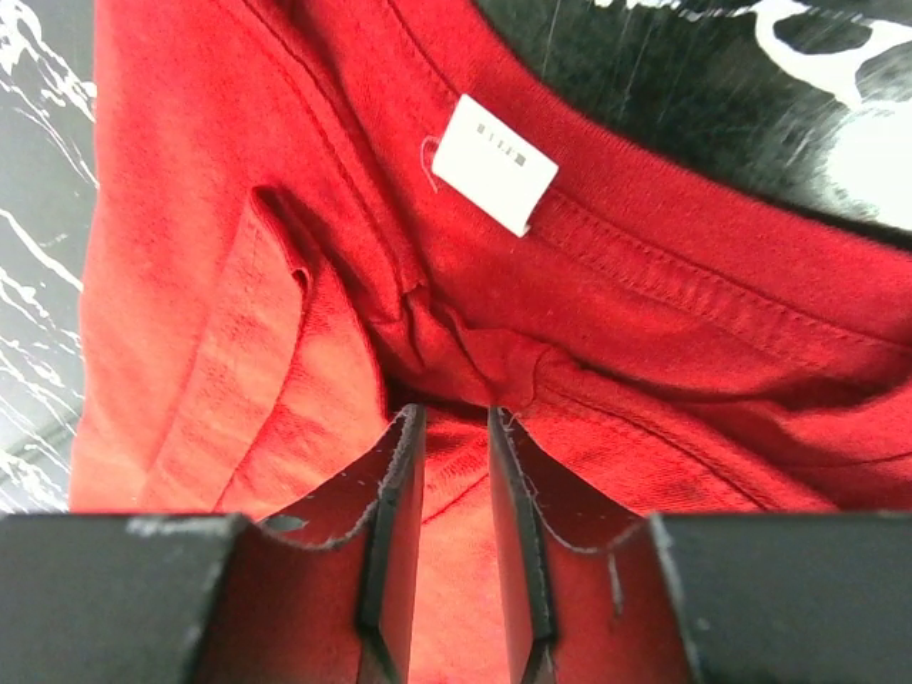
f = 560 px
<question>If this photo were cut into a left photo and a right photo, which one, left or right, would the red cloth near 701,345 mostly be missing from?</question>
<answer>left</answer>
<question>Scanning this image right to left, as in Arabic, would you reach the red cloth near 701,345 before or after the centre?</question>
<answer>before</answer>
